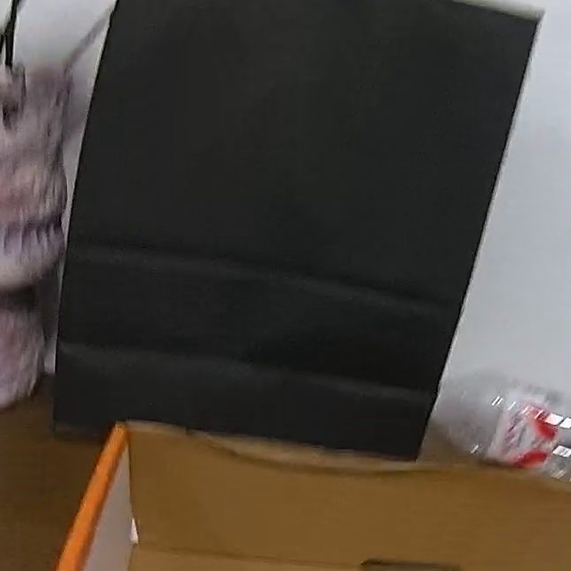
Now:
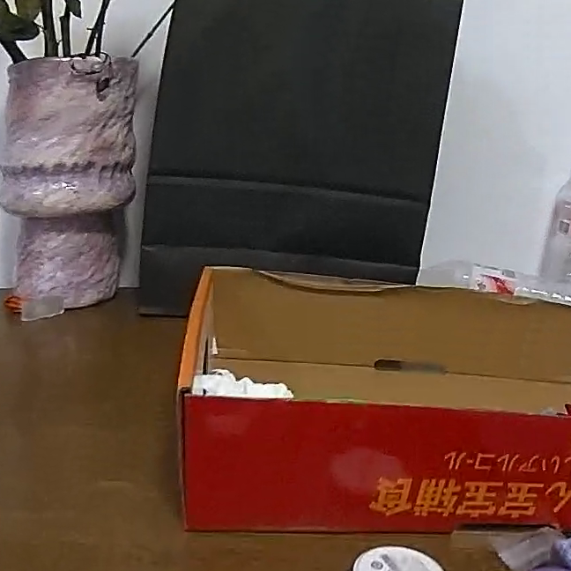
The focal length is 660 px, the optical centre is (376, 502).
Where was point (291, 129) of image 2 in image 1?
[272, 189]
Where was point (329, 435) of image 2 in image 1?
out of view
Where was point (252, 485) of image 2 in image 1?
out of view
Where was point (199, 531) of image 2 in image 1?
out of view
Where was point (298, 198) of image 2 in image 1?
[276, 291]
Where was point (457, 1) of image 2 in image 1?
[530, 22]
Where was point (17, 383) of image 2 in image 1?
out of view
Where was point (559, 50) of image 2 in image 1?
out of view
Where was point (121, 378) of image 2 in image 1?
out of view
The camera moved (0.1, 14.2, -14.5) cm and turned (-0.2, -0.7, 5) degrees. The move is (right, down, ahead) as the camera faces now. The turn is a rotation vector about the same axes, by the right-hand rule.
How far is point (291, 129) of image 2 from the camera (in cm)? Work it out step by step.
In image 1: (272, 189)
Lens distortion: too large to triangulate
Depth by eye ~ 50.3 cm
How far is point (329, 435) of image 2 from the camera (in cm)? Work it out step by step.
In image 1: out of view, so can't triangulate
Depth by eye ~ 28.4 cm
